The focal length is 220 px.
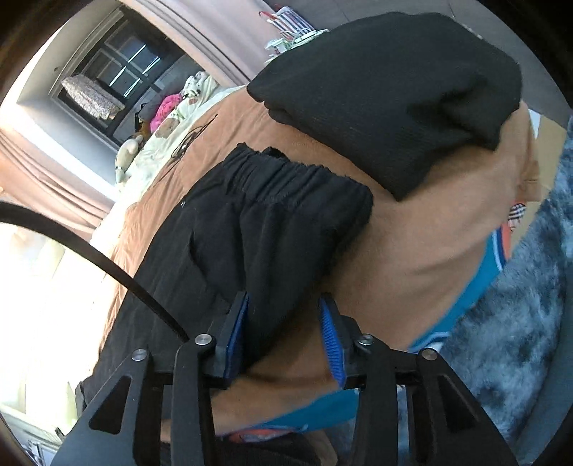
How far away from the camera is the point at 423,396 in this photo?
4.9 cm

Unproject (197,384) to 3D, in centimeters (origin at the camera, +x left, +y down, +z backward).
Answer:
(2.6, 4.1, -5.4)

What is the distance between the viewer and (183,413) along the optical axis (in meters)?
0.04

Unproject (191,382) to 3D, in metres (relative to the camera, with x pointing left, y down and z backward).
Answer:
(0.028, 0.041, -0.055)

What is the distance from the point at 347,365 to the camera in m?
0.07

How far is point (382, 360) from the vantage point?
0.06 m

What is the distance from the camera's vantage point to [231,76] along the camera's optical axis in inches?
45.21

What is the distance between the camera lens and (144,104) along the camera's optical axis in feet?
5.46

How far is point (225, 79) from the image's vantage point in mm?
1147

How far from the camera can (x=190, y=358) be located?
6.4 cm

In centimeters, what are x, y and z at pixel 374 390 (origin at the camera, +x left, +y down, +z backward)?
(-2.7, 4.3, -5.2)

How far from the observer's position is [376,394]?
0.05 metres
